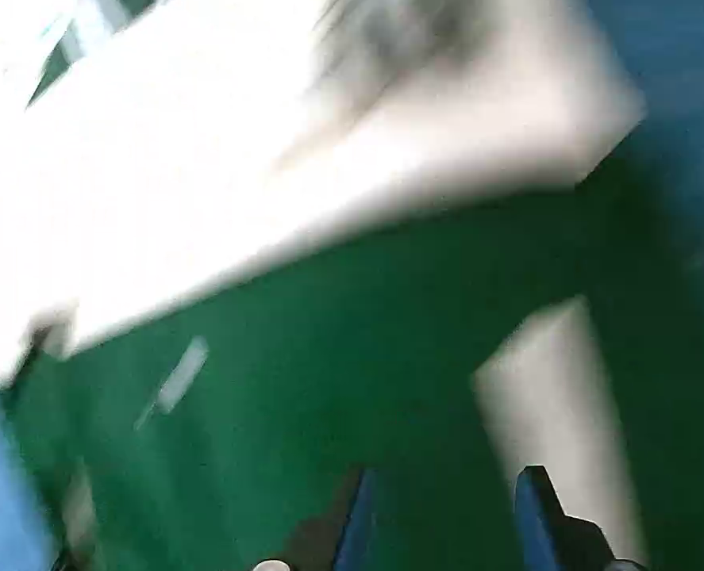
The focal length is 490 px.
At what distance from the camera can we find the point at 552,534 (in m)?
0.08

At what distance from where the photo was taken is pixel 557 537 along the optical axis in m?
0.08

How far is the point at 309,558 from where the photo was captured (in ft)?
0.26

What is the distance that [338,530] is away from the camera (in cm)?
8.7
